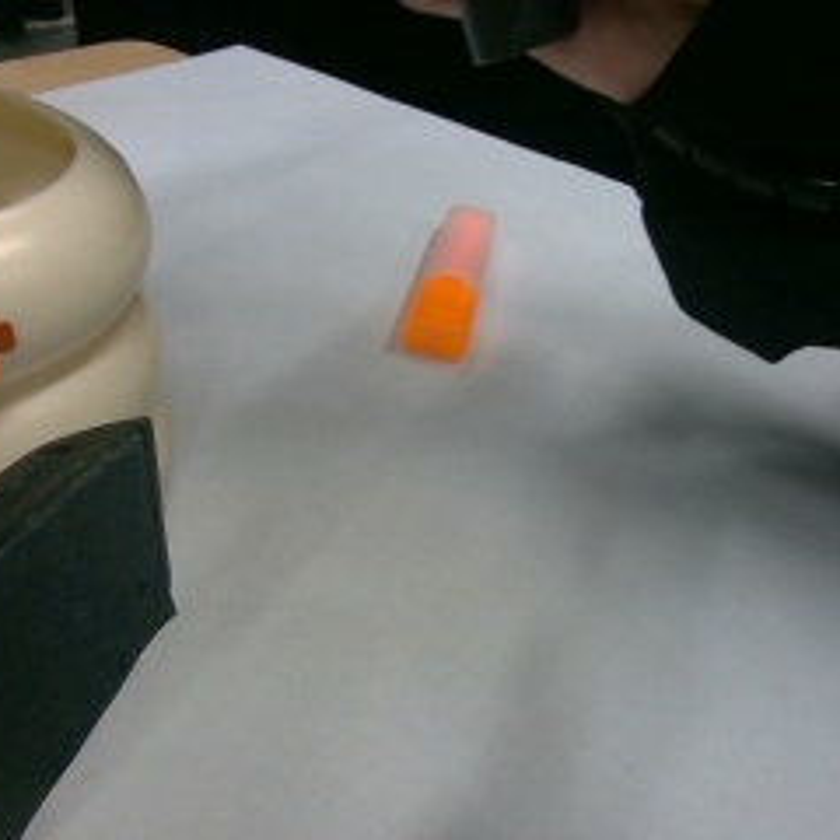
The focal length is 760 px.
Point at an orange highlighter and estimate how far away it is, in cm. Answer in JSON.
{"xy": [435, 327], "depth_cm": 29.6}
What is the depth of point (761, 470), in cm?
28.6
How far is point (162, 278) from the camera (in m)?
0.308
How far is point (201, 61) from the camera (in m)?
0.510
